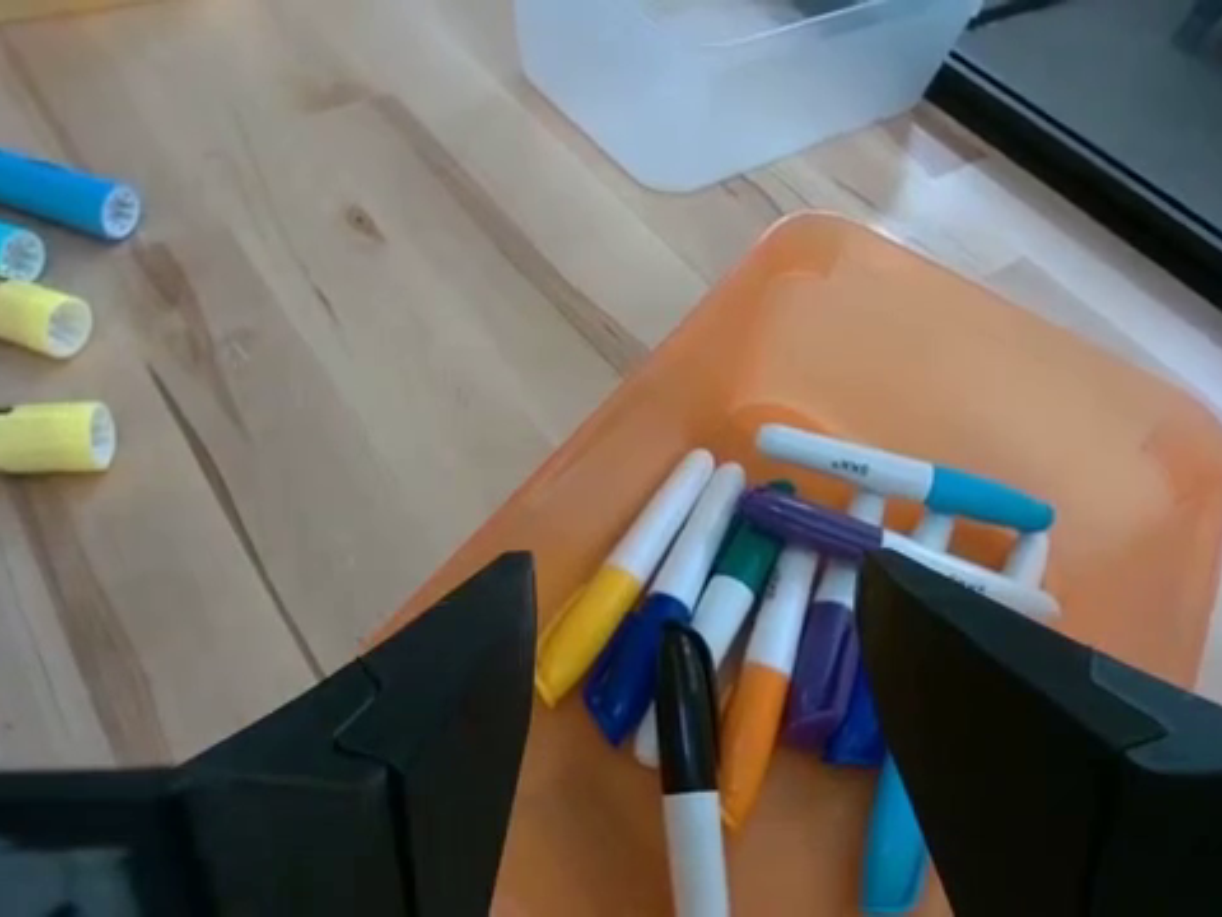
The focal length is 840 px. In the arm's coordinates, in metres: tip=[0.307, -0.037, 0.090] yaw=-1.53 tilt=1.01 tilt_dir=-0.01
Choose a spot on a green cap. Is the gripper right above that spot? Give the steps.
Green cap: pixel (749, 551)
Spot straight below the gripper: (644, 811)
Gap right in the image ≈ 0.027 m
Gap up in the image ≈ 0.063 m
Image right, in the arm's axes = (cos(yaw), sin(yaw)) = (cos(-1.53), sin(-1.53)) = (0.041, -0.999)
Image up, in the arm's axes = (-sin(yaw), cos(yaw)) = (0.999, 0.041)
Move = gap right × image right + gap up × image up = 0.027 × (0.041, -0.999) + 0.063 × (0.999, 0.041) = (0.064, -0.024) m
Goal = tip + move = (0.307, -0.037) + (0.064, -0.024) = (0.371, -0.061) m
Length of the move = √(0.064² + (-0.024)²) = 0.068 m
Lined up (within 0.02 m)? 0.068 ≥ 0.02, so no
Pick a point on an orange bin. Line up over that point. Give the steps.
Orange bin: pixel (846, 342)
Spot straight below the gripper: (644, 811)
Gap right in the image ≈ 0.058 m
Gap up in the image ≈ 0.129 m
Image right, in the arm's axes = (cos(yaw), sin(yaw)) = (cos(-1.53), sin(-1.53)) = (0.041, -0.999)
Image up, in the arm's axes = (-sin(yaw), cos(yaw)) = (0.999, 0.041)
Move = gap right × image right + gap up × image up = 0.058 × (0.041, -0.999) + 0.129 × (0.999, 0.041) = (0.131, -0.053) m
Goal = tip + move = (0.307, -0.037) + (0.131, -0.053) = (0.438, -0.090) m
Length of the move = √(0.131² + (-0.053)²) = 0.141 m
Already lined up (within 0.02 m)? 0.141 ≥ 0.02, so no
